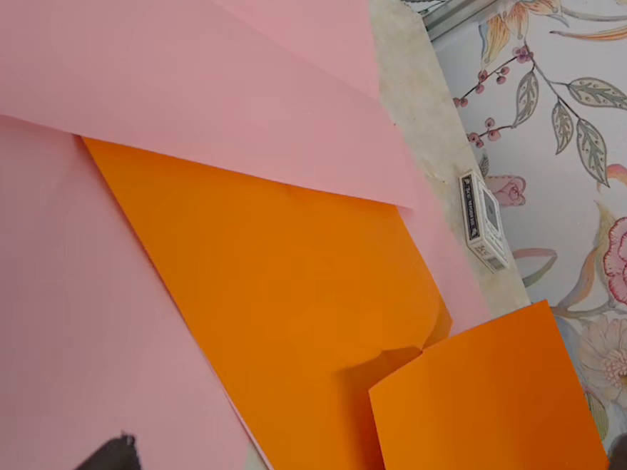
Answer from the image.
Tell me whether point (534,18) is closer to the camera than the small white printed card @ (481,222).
no
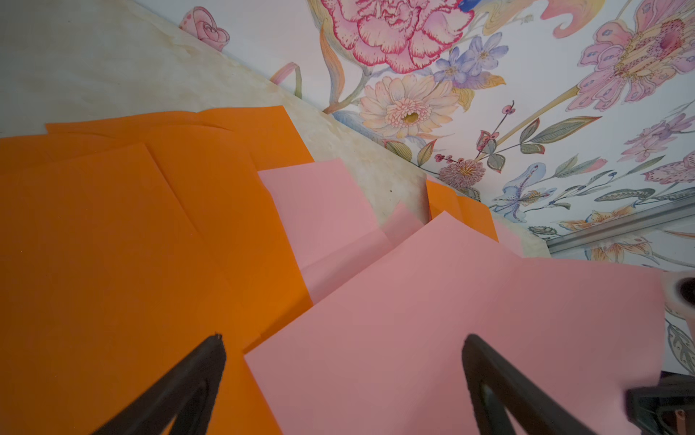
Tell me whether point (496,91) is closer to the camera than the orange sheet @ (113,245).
no
